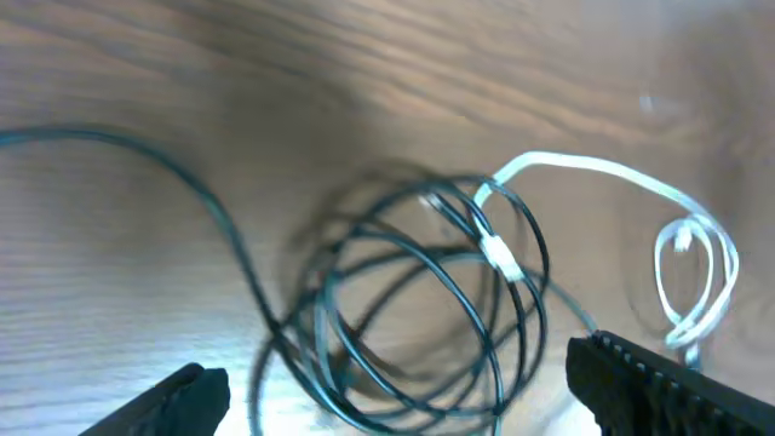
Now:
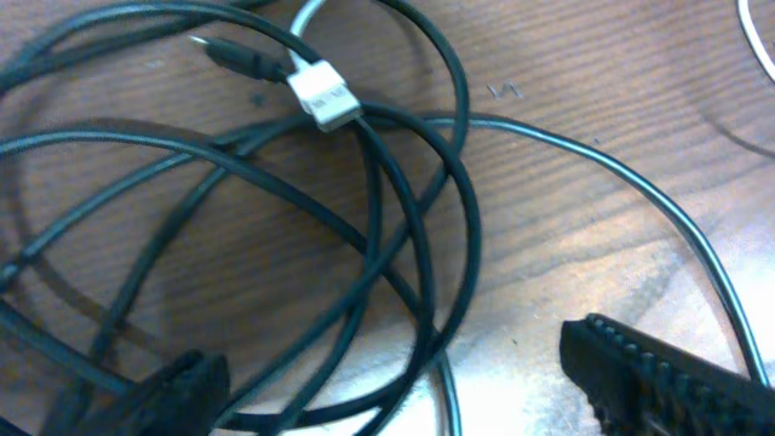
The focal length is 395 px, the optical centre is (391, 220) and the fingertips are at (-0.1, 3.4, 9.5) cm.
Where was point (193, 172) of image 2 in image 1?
[407, 263]
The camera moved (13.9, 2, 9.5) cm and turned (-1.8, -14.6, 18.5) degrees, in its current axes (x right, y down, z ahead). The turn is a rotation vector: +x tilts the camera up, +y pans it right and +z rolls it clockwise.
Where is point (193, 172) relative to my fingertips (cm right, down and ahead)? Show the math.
Same point in image 1: (407, 263)
Lens distortion: small
Corrected for the turn = (407, 263) rotated by (1.8, 14.6, -18.5) degrees = (521, 228)
Parallax in x = 521 - 193 = 328 px
Pixels from centre = 521 - 391 = 130 px
Depth = (focal length * move right - pixels from centre * move ahead) / parallax = (395 * 13.9 - 130 * 9.5) / 328 = (5490.5 - 1235) / 328 = 4255.5 / 328 = 13.0 cm
Right of the camera = (x - centre x) * depth / focal length = (193 - 391) * 13.0 / 395 = -6.5 cm
Down from the camera = (y - centre y) * depth / focal length = (172 - 220) * 13.0 / 395 = -1.6 cm
From the fingertips = (right, down, depth) - fingertips = (-6.5, -1.6, 13.0) - (-0.1, 3.4, 9.5) = (-6.4, -5.0, 3.5) cm
Is that point where the fingertips would close? no
